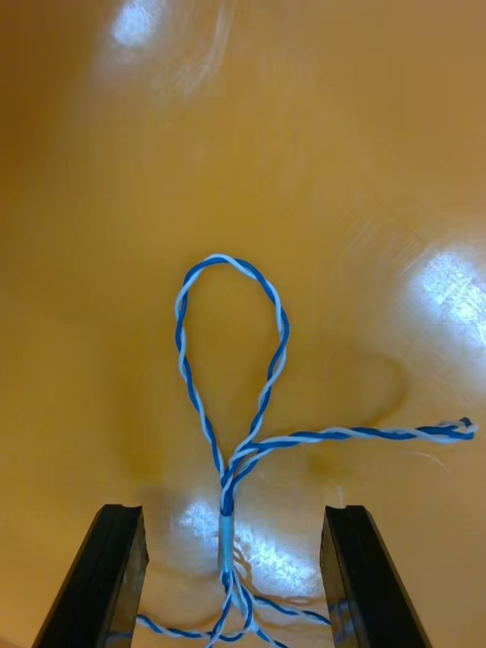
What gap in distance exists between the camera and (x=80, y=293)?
0.099 metres

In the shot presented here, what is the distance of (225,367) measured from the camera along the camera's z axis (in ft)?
0.341

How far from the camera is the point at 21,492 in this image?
11.9 cm

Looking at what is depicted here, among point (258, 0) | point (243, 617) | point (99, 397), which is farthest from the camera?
point (243, 617)

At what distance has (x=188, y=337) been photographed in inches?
4.01

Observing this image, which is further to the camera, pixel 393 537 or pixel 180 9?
pixel 393 537

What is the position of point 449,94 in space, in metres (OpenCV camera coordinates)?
(0.045, -0.048, 0.083)

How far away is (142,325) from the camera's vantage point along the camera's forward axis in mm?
101

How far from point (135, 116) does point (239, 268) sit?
4.0 cm

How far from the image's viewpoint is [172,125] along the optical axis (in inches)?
3.39

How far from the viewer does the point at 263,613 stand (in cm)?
13.3

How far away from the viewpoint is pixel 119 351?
4.08 inches

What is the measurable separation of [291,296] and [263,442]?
4.2cm

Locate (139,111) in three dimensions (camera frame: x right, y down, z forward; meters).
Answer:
(-0.021, -0.046, 0.085)

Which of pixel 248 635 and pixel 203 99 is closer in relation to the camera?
pixel 203 99

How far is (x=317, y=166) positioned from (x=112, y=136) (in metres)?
0.045

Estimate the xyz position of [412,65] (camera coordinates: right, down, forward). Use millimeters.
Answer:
(37, -53, 81)

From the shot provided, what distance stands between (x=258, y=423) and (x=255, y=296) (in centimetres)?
3.6

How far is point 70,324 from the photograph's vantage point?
102 millimetres

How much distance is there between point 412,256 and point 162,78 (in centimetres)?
6.8

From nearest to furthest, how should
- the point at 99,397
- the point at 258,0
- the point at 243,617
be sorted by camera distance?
the point at 258,0
the point at 99,397
the point at 243,617

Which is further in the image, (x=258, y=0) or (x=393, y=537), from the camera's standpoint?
(x=393, y=537)

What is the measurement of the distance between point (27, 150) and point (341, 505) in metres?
0.124
